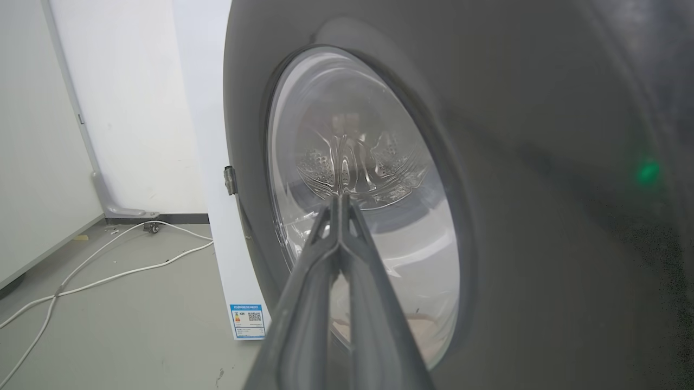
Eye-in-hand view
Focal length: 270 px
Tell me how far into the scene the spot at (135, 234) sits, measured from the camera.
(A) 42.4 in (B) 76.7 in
A
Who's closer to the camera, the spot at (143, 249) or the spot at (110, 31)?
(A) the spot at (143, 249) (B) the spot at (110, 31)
B
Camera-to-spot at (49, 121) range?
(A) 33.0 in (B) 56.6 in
A
